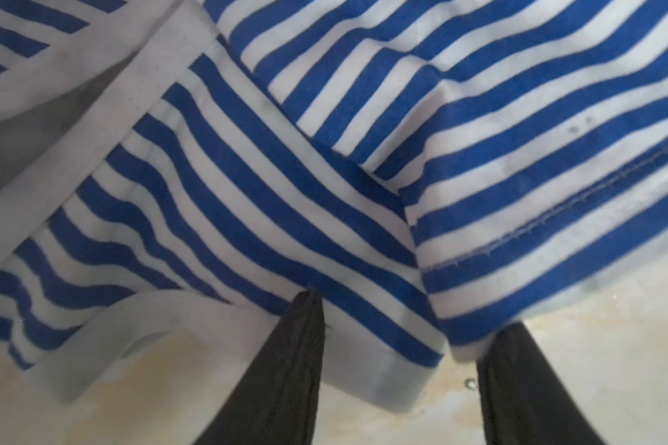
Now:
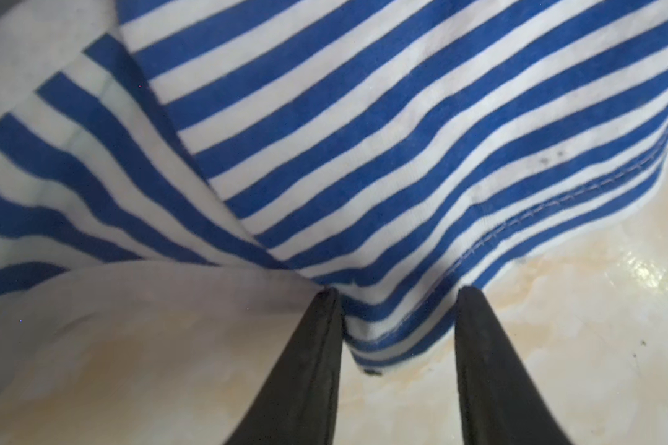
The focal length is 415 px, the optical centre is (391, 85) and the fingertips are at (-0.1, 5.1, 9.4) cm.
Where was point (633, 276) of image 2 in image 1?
[662, 343]
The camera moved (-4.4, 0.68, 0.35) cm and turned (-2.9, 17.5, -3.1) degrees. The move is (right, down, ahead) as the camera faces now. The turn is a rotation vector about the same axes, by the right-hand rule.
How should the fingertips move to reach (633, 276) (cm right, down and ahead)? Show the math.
Match in image 1: (662, 343)
Lens distortion: small
Corrected for the turn = (662, 343) rotated by (2.9, -17.5, 3.1) degrees = (492, 294)
Disparity in x = 492 − 633 = -141 px
Pixels from centre = 492 − 391 = 101 px
Depth = (focal length × move right − pixels from centre × move ahead) / disparity = (415 × (-4.4) − 101 × 0.35) / (-141) = (-1826 − 35.35) / (-141) = -1861.35 / (-141) = 13.2 cm
Right of the camera ≈ 7.7 cm
Down from the camera ≈ 5.8 cm
Offset = (right, down, depth) − fingertips = (7.7, 5.8, 13.2) − (-0.1, 5.1, 9.4) = (7.8, 0.7, 3.8) cm
Would closing now pinch that exact spot? no
